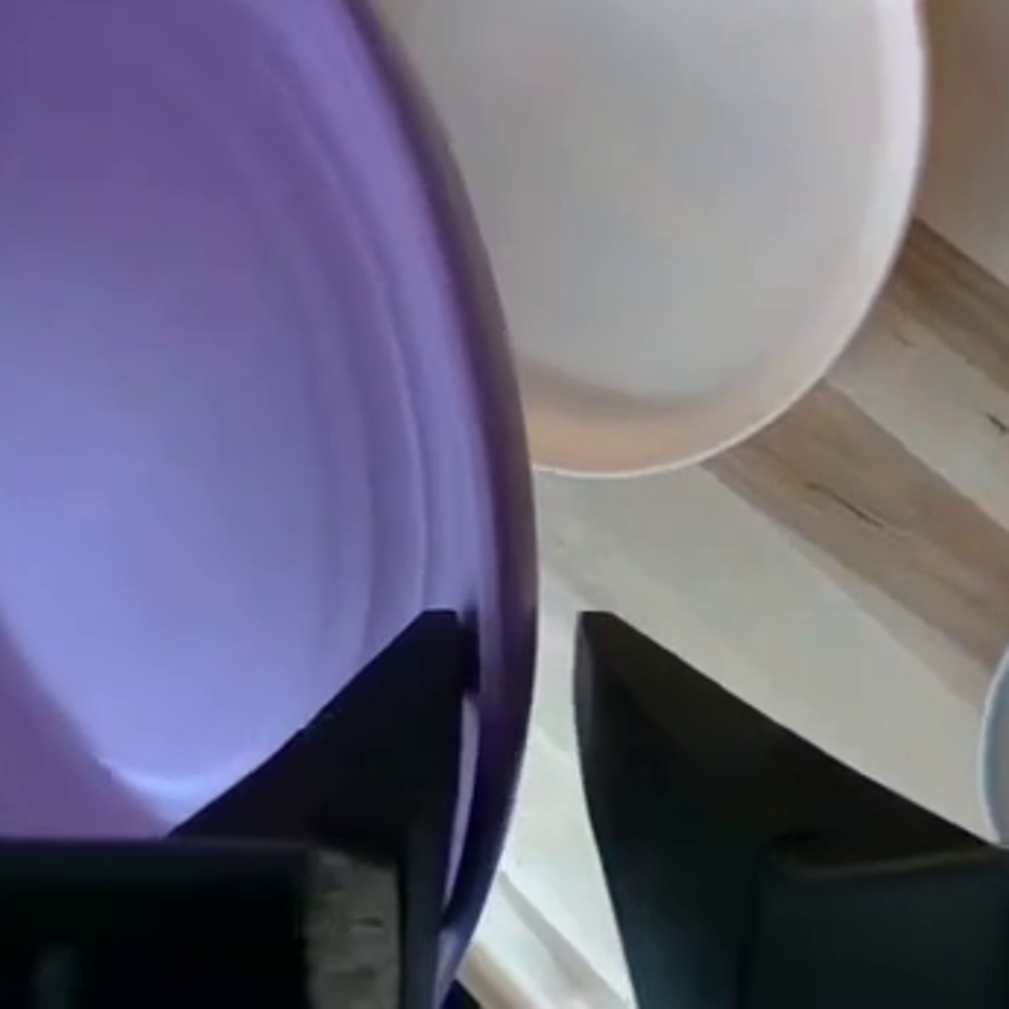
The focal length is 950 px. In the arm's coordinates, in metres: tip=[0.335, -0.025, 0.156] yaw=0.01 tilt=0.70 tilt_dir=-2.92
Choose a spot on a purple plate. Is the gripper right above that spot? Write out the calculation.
Purple plate: at (118, 399)
Where the gripper would land: (936, 315)
Offset right in the picture ≈ -0.085 m
Offset up in the picture ≈ 0.010 m (measured in the arm's xy plane; from this camera angle, the point appears below the landing spot)
Picture right, in the arm's axes = (cos(yaw), sin(yaw)) = (cos(0.01), sin(0.01)) = (1.000, 0.010)
Picture up, in the arm's axes = (-sin(yaw), cos(yaw)) = (-0.010, 1.000)
Move = offset right × picture right + offset up × picture up = -0.085 × (1.000, 0.010) + 0.010 × (-0.010, 1.000) = (-0.085, 0.009) m
New position = tip + move = (0.335, -0.025) + (-0.085, 0.009) = (0.250, -0.016) m
Distance to move = √((-0.085)² + 0.009²) = 0.085 m
Lined up (within 0.02 m)? 0.085 ≥ 0.02, so no
